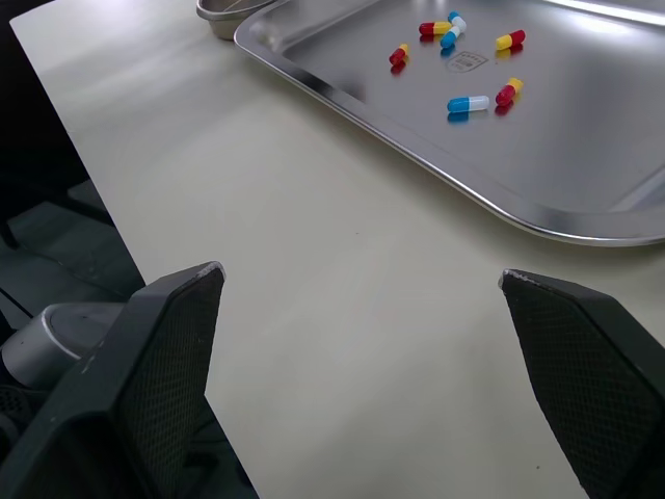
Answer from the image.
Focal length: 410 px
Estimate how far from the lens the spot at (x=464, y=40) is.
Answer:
The spot at (x=464, y=40) sits about 11 in away.
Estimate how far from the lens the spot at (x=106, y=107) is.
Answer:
The spot at (x=106, y=107) sits about 13 in away.
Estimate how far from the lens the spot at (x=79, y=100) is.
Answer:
The spot at (x=79, y=100) sits about 14 in away.
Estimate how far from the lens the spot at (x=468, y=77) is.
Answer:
The spot at (x=468, y=77) sits about 10 in away.
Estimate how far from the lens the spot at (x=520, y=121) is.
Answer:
The spot at (x=520, y=121) sits about 8 in away.
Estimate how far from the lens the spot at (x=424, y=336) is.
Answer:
The spot at (x=424, y=336) sits about 6 in away.
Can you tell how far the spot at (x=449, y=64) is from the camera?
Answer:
Maybe 10 in.
